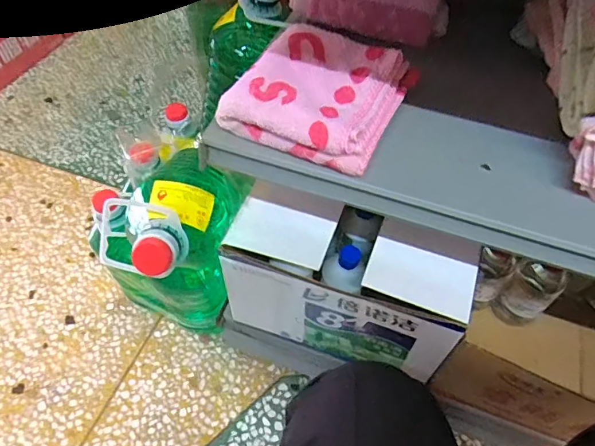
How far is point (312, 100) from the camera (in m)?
0.47
